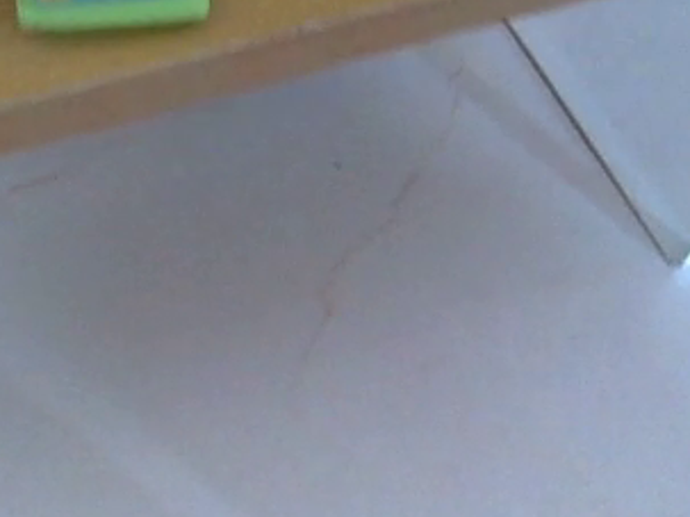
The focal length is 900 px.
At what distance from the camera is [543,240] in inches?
12.88

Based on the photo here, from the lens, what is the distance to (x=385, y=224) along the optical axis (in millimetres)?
324

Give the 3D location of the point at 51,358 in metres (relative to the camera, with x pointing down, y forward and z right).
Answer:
(0.032, 0.282, -0.095)

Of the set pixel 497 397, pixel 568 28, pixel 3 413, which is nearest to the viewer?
pixel 3 413

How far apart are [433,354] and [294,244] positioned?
6.1 cm

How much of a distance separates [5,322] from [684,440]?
22.3 cm

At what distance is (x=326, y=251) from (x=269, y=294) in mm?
27

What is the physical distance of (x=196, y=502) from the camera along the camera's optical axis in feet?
0.87

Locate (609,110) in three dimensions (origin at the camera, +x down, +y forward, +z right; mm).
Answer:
(-58, 363, 103)

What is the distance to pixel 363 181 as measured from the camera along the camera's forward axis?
1.093 feet

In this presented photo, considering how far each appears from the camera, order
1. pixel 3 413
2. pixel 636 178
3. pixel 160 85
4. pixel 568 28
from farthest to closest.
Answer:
1. pixel 568 28
2. pixel 636 178
3. pixel 3 413
4. pixel 160 85

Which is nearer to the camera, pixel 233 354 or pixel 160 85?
pixel 160 85

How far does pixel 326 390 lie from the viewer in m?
0.29

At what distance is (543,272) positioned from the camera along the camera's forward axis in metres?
0.32

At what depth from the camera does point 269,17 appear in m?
0.15

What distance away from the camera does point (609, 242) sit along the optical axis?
12.98 inches

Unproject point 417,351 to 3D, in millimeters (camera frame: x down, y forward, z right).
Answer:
(31, 299, 24)

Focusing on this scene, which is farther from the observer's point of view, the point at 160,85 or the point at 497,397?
the point at 497,397

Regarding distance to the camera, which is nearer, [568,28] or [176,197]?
[176,197]

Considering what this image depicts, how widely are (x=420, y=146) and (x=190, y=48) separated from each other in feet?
0.69

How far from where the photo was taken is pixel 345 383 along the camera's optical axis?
0.29 metres

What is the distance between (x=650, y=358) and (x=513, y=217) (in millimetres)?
68

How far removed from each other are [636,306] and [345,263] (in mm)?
101
